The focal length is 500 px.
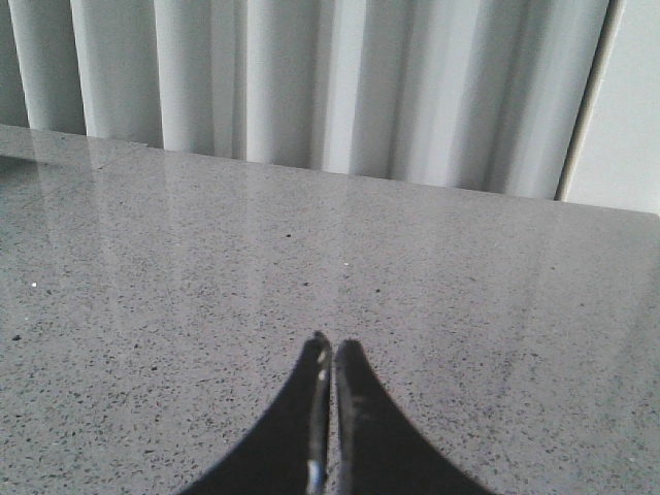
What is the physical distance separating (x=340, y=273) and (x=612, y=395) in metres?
0.21

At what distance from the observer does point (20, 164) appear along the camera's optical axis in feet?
2.00

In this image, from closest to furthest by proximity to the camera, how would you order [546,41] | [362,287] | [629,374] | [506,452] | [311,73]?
[506,452] < [629,374] < [362,287] < [546,41] < [311,73]

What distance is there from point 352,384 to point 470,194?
1.897 feet

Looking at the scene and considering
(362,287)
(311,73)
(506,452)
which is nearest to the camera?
(506,452)

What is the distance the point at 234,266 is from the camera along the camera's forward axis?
1.417 ft

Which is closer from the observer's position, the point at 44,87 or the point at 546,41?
the point at 546,41

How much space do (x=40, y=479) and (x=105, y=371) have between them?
2.94 inches

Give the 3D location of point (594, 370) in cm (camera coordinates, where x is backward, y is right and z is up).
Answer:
(-34.3, 17.5, -9.0)

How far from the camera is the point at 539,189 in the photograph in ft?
2.11

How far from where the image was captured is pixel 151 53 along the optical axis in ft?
2.26

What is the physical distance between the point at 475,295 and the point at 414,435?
36.0cm

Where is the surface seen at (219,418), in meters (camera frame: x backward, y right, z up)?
(-0.282, -0.064, -0.101)

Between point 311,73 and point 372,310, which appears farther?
point 311,73

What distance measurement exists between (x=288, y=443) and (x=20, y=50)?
2.709 ft

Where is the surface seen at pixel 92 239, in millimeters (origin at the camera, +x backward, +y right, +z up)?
(-456, -217, -3)

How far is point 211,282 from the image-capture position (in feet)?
1.33

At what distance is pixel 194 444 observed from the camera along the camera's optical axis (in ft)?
0.87

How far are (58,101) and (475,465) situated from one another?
2.447 ft

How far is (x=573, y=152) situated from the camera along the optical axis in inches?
24.36

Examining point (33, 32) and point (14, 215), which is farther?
point (33, 32)

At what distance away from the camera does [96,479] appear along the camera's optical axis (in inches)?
9.56

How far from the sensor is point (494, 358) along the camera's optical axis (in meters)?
0.35
